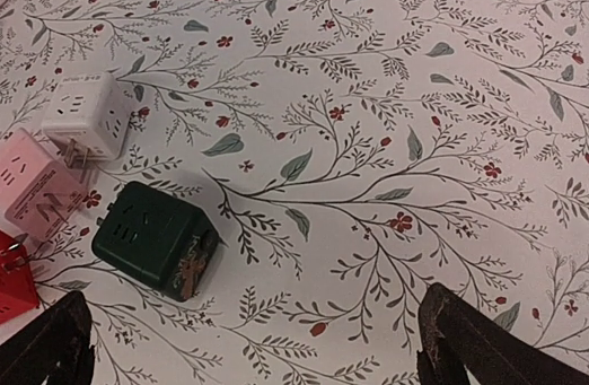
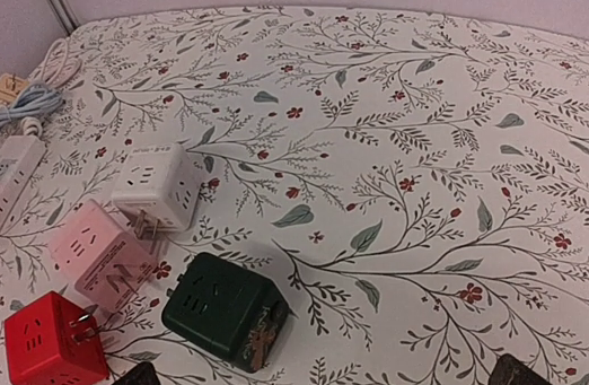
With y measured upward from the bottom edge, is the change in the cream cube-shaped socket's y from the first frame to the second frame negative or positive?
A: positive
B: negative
B
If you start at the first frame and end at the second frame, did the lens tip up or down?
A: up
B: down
A
